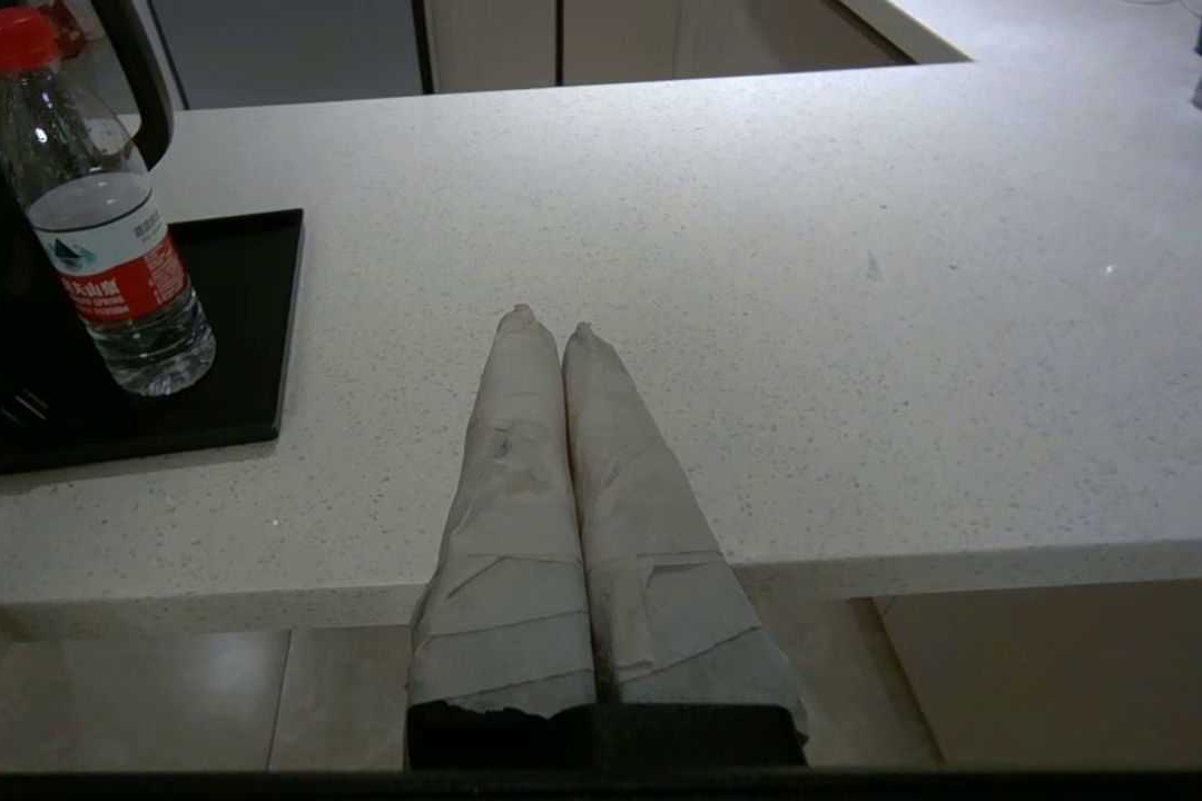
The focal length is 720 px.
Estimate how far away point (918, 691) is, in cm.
103.5
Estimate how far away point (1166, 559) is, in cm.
35.2
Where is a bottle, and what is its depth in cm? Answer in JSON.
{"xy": [76, 170], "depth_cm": 35.6}
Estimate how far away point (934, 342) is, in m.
0.455
